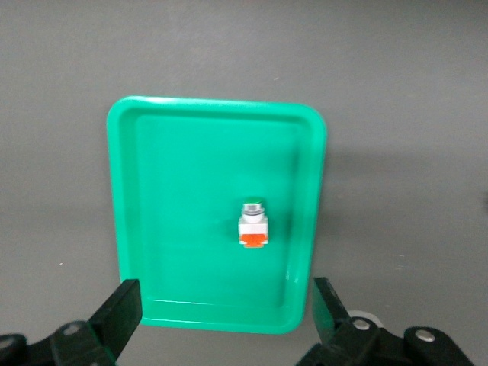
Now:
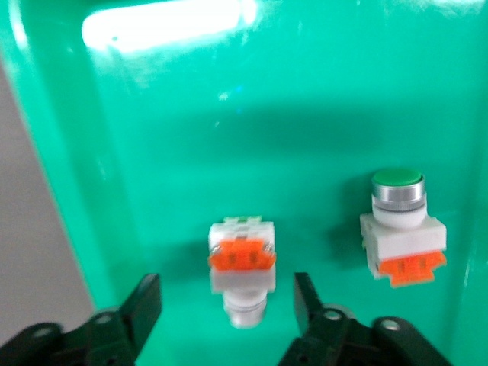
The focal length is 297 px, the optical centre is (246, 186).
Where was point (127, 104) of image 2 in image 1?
[146, 150]
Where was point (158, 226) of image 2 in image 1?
[150, 204]
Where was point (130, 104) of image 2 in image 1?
[147, 151]
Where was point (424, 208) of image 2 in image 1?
[261, 214]
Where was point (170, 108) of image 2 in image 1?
[164, 155]
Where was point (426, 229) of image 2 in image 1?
[260, 223]
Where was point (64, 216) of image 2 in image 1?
[113, 192]
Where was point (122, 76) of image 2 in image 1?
[146, 140]
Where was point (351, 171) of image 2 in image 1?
[238, 194]
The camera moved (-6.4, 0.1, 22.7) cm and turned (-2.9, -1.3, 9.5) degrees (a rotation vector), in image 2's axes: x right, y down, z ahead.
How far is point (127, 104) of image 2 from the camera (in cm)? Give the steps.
Match in image 1: (146, 150)
Lens distortion: small
Corrected for the turn = (146, 150) rotated by (2.9, 1.3, -9.5) degrees = (147, 152)
Parallax in y = 152 - 104 = 48 px
Pixels from centre = 152 - 186 = -34 px
Depth = (focal length · move down - pixels from centre · move ahead) / parallax = (297 · 0.1 - (-34) · 22.7) / 48 = (29.7 - (-771.8)) / 48 = 801.5 / 48 = 16.7 cm
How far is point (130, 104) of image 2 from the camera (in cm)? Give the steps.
Match in image 1: (147, 151)
Lens distortion: small
Corrected for the turn = (147, 151) rotated by (2.9, 1.3, -9.5) degrees = (148, 152)
Parallax in y = 152 - 104 = 48 px
Pixels from centre = 152 - 186 = -34 px
Depth = (focal length · move down - pixels from centre · move ahead) / parallax = (297 · 0.1 - (-34) · 22.7) / 48 = (29.7 - (-771.8)) / 48 = 801.5 / 48 = 16.7 cm
